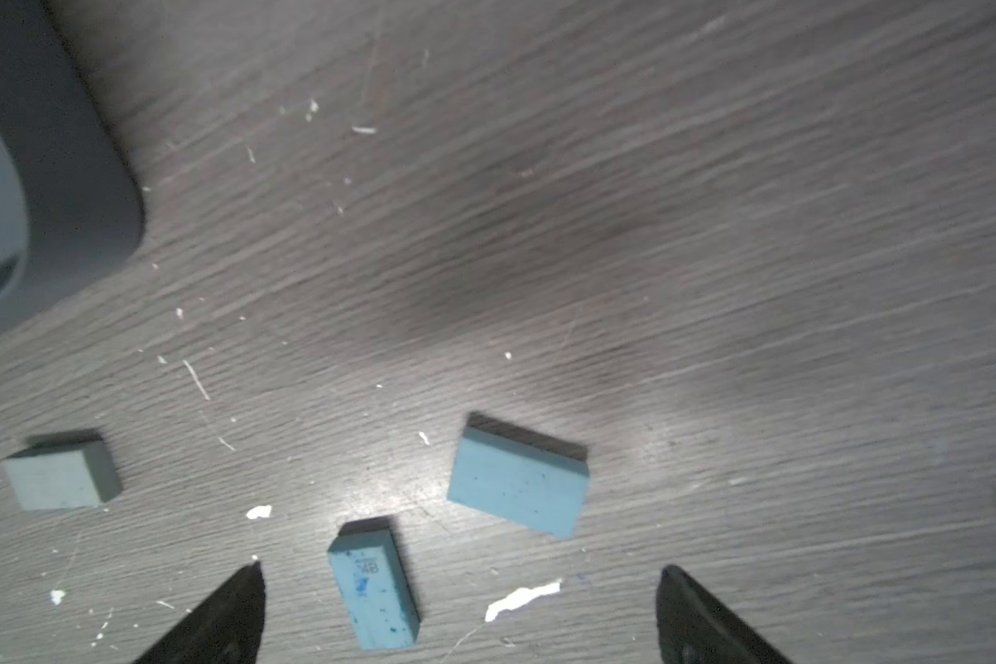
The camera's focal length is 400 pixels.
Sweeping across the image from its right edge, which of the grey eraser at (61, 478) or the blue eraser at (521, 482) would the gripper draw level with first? the blue eraser
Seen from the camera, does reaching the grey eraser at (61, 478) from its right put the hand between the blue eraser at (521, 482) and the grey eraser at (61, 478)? yes
